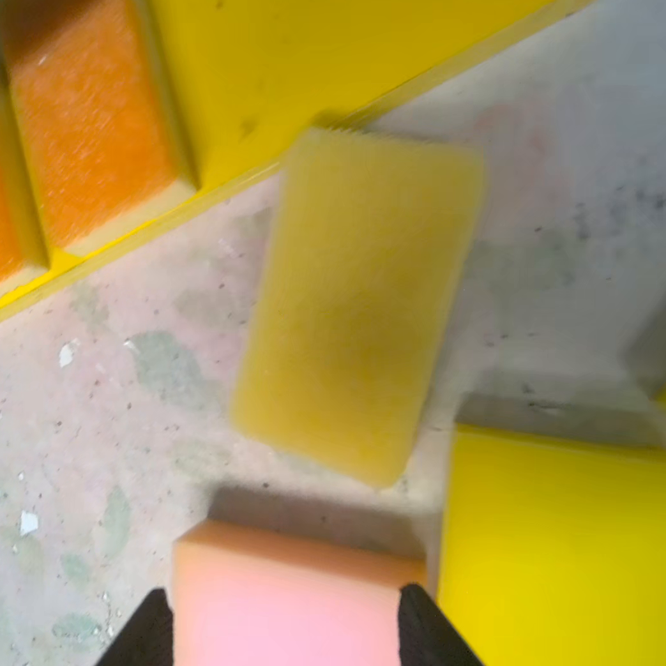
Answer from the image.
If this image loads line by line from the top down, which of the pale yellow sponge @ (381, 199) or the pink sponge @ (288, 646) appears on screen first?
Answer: The pale yellow sponge
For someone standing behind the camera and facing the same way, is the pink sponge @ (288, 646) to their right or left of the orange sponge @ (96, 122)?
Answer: Right
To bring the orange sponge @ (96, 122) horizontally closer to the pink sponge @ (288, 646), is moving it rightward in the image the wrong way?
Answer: No
